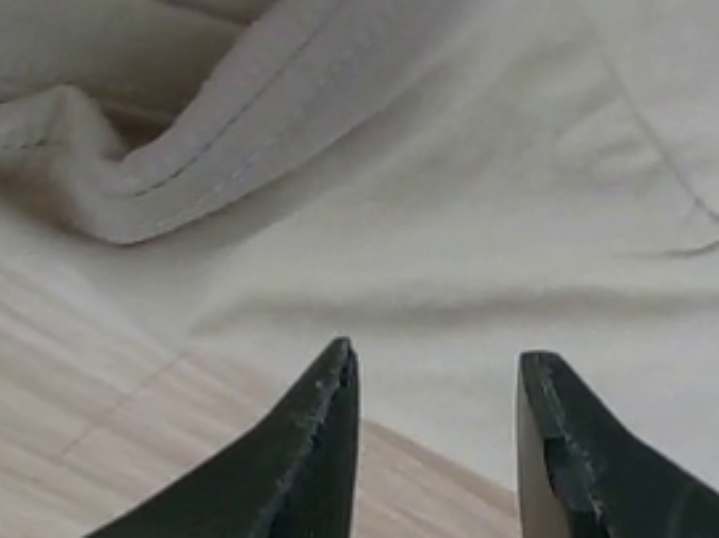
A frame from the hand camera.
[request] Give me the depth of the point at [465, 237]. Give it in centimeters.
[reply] About 19 cm
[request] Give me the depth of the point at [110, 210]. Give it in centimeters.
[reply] About 16 cm
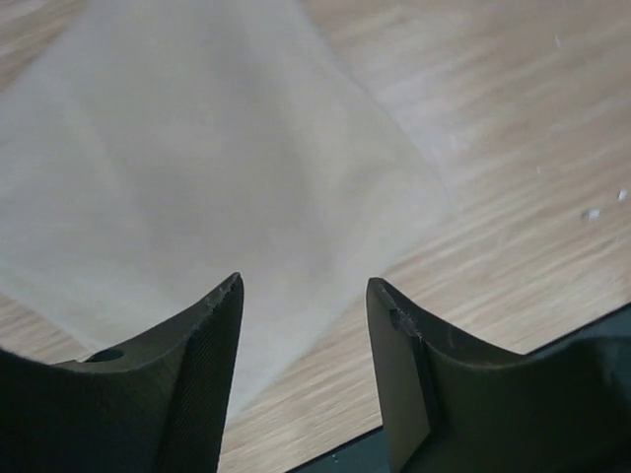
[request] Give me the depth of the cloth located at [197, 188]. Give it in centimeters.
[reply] About 24 cm
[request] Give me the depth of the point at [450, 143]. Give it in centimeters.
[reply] About 25 cm
